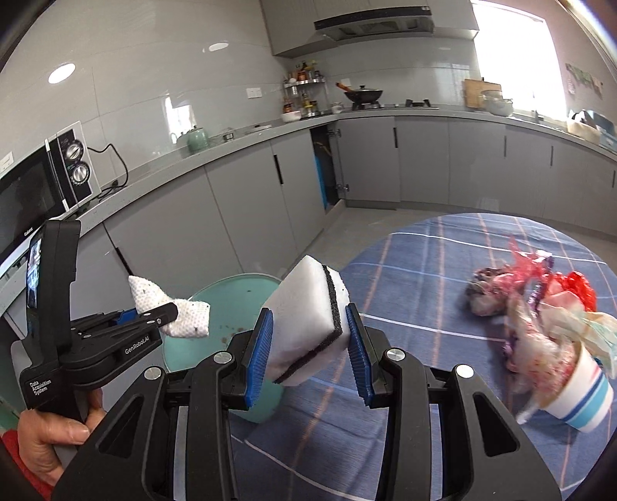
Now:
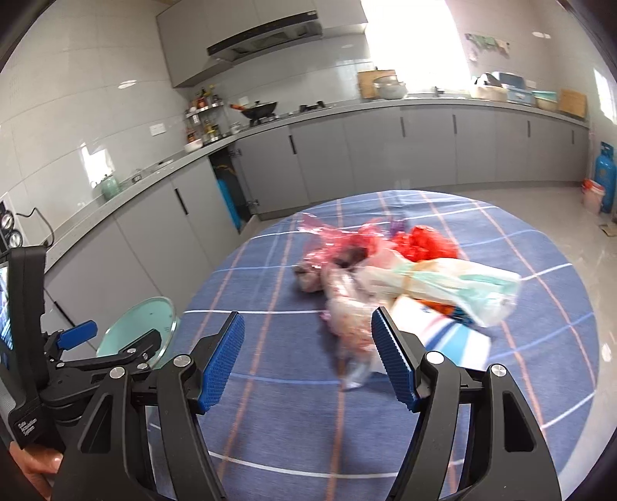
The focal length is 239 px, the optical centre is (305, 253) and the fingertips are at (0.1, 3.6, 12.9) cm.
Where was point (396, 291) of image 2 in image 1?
[572, 336]
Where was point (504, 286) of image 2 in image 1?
out of view
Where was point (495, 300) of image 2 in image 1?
out of view
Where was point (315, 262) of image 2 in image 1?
[498, 285]
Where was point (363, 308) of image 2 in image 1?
[557, 349]
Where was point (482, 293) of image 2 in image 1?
out of view
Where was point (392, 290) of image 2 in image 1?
[573, 335]
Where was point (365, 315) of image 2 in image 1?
[559, 356]
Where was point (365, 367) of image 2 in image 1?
[539, 406]
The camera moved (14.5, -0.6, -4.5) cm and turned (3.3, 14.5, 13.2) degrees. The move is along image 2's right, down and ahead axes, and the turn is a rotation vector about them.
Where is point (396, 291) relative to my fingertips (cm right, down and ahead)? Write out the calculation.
Same point in image 1: (572, 336)
Lens distortion: too large to triangulate
Depth ~ 19.1 cm
Right of the camera ~ 7.7 cm
Down from the camera ~ 3.3 cm
Offset = (right, down, depth) - fingertips = (7.7, 3.3, 19.1) - (0.1, 3.6, 12.9) = (7.6, -0.3, 6.2) cm
If I closed now, would that point be between the fingertips? no
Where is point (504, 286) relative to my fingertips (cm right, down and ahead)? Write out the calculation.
Same point in image 1: out of view, so can't triangulate
Depth ~ 13.5 cm
Right of the camera ~ 15.3 cm
Down from the camera ~ 2.6 cm
Offset = (right, down, depth) - fingertips = (15.3, 2.6, 13.5) - (0.1, 3.6, 12.9) = (15.2, -1.0, 0.6) cm
If I closed now, would that point be between the fingertips? no
